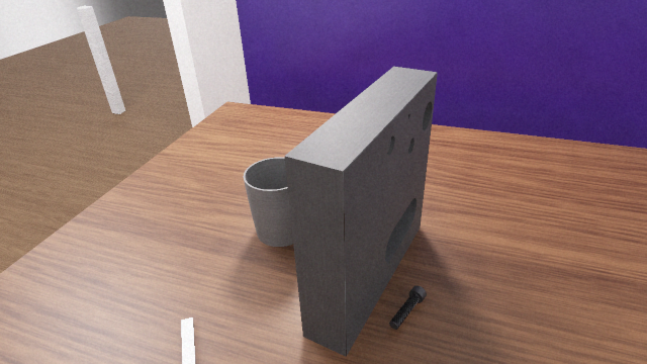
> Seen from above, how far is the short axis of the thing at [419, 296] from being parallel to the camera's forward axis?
52°
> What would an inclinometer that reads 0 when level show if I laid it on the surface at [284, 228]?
86°
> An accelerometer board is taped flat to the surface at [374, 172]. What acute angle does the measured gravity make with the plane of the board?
0°
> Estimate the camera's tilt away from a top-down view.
56°
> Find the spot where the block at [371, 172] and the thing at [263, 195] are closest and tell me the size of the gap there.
2.8 inches
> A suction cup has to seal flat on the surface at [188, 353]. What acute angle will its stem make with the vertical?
0°
